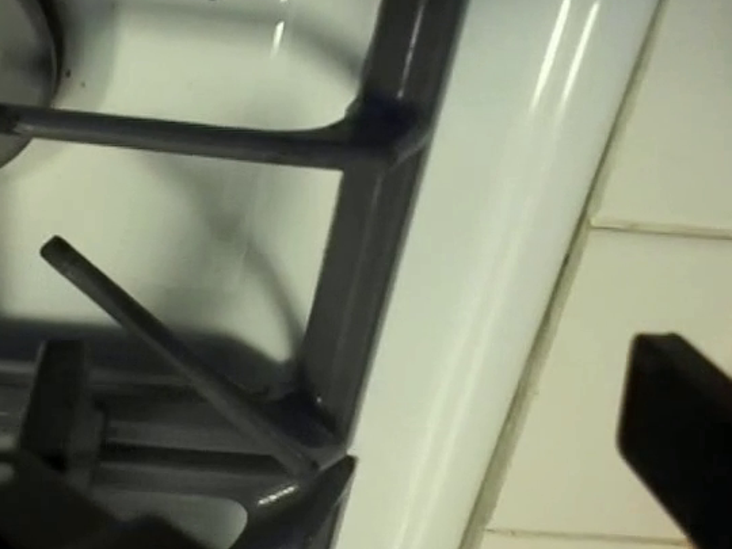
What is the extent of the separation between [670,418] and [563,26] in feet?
0.422

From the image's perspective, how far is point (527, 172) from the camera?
276 mm

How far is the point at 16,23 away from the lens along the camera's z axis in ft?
0.760

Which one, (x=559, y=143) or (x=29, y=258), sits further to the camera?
(x=29, y=258)

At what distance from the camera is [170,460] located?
305mm

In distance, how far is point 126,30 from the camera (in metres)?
0.266

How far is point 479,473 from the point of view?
1.097ft

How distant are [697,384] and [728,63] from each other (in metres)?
0.143

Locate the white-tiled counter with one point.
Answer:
(727, 67)

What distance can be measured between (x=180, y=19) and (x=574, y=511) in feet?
0.658

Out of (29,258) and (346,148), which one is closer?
(346,148)

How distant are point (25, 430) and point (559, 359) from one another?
0.210 meters

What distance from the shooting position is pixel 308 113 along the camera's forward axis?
28.5 cm

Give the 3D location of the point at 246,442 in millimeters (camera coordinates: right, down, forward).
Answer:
(-37, 52, 304)

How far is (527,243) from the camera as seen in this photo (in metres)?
0.287

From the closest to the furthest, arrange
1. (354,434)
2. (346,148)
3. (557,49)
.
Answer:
(346,148), (557,49), (354,434)

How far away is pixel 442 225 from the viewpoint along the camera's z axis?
0.924 feet

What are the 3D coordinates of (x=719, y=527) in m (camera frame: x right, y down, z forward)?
(0.046, 0.034, 0.144)
